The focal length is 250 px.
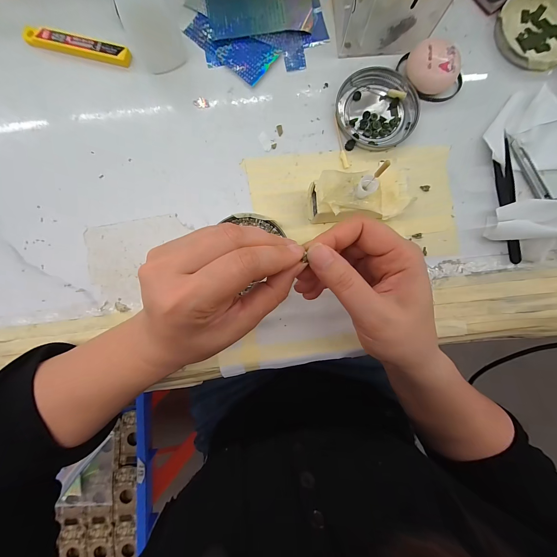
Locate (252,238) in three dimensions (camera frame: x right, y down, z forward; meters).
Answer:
(-0.014, -0.023, 0.141)

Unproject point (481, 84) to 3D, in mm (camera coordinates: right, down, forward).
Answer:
(201, -192, 248)

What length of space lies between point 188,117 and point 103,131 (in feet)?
0.276

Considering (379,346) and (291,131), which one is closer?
(379,346)

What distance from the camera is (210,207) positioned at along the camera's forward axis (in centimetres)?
24.5

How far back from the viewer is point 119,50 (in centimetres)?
24.5

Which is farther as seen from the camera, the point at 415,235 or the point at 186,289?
the point at 415,235

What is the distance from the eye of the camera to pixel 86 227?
0.798ft

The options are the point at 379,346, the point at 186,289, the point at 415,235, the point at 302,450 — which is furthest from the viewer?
the point at 415,235

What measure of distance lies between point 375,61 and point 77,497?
2.754 feet

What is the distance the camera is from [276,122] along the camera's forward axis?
249 mm

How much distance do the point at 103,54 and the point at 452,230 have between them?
1.251 ft

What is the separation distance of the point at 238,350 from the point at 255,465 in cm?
9.1

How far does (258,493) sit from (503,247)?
1.000ft

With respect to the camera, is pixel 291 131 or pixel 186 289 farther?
pixel 291 131

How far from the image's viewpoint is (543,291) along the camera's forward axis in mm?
236

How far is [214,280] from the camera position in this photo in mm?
122

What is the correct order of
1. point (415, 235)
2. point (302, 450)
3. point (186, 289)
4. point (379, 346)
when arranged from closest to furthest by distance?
point (186, 289)
point (379, 346)
point (302, 450)
point (415, 235)

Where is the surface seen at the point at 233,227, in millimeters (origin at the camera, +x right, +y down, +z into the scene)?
(-25, -28, 137)

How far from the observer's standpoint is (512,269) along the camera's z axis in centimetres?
24.2

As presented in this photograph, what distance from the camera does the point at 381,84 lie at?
9.96 inches

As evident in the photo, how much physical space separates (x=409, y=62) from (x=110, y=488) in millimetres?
802

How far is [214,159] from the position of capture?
0.247m
